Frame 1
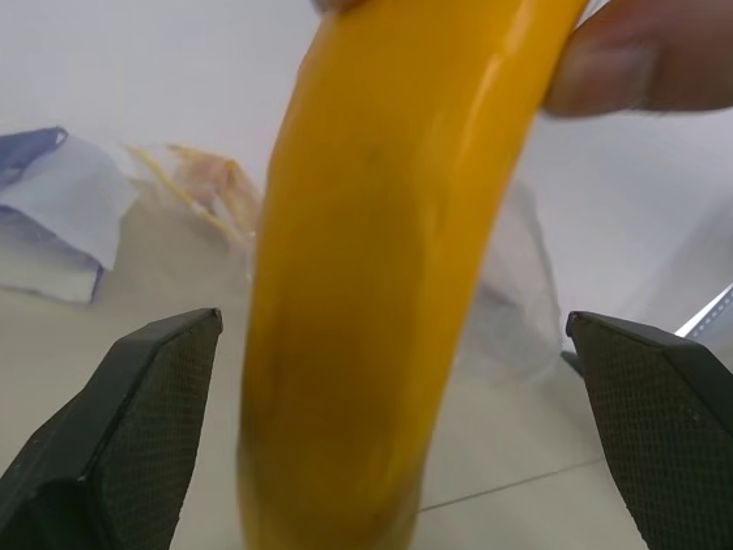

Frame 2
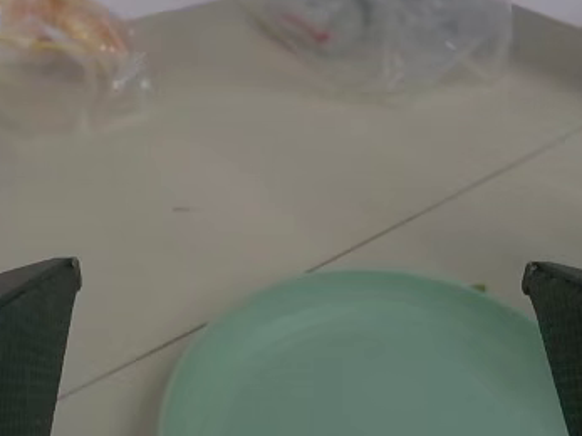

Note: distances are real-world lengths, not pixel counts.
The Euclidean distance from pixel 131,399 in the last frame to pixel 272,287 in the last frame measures 3.6 in.
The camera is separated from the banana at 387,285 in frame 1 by 2.6 in.
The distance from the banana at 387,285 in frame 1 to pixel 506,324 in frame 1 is 20.3 in.
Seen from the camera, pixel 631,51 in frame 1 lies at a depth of 2.9 in.
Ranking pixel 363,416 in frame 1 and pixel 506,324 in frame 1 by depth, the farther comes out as pixel 506,324 in frame 1.
